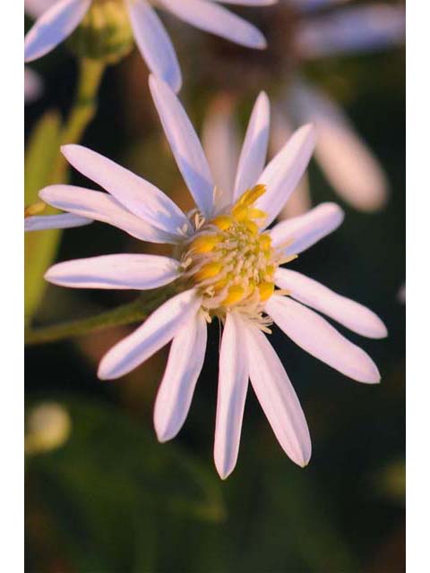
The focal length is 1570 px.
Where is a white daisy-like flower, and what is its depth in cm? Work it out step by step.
Location: (219, 277)
Edge pixels: (150, 79), (308, 460)
Span in pixels = √((308 - 150)² + (460 - 79)²) = 412 px
Real span ≈ 2.5 cm
Depth = focal length · real span / span in pixels = 1570 · 2.5 / 412 = 9.5 cm
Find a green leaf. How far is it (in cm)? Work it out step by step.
Location: (33, 184)
Edge pixels: (28, 322), (47, 113)
Span in pixels = √((47 - 28)² + (322 - 113)²) = 210 px
Real span ≈ 1.4 cm
Depth = focal length · real span / span in pixels = 1570 · 1.4 / 210 = 10.5 cm
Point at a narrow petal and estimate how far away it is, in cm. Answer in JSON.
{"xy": [231, 395], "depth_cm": 9.2}
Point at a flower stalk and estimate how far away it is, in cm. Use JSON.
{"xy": [99, 319], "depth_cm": 9.6}
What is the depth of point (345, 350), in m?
0.097
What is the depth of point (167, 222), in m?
0.095
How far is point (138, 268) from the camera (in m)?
0.090
